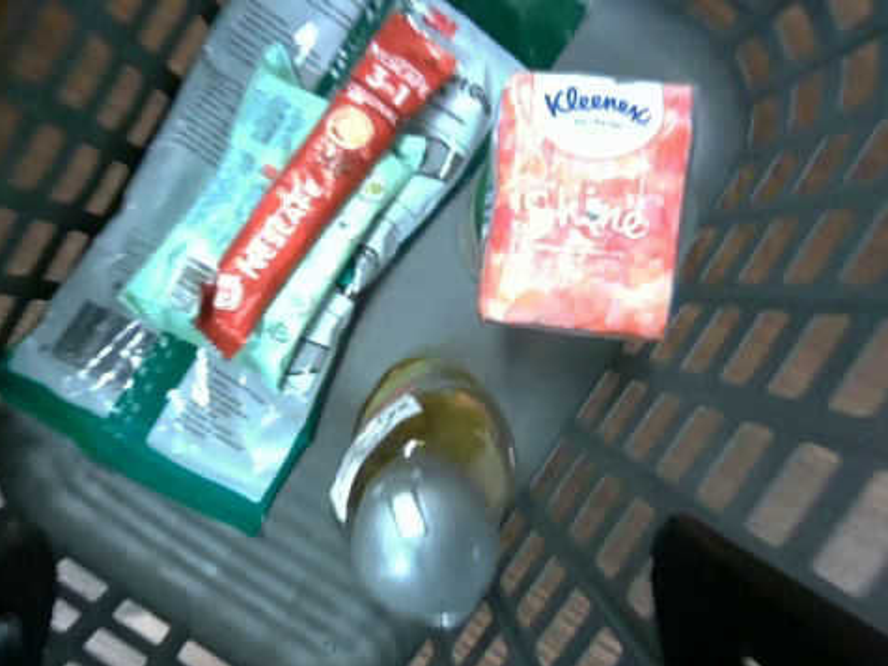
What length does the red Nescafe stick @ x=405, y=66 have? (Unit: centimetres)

I'd put the red Nescafe stick @ x=405, y=66 at 15.3 cm.

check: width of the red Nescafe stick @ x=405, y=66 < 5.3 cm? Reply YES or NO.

YES

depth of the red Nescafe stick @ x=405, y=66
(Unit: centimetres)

Approximately 24.8 cm.

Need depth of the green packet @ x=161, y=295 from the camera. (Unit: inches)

The camera is 10.2 in from the green packet @ x=161, y=295.

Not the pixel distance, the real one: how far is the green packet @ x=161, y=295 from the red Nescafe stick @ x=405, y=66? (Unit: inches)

It's about 5.5 in.

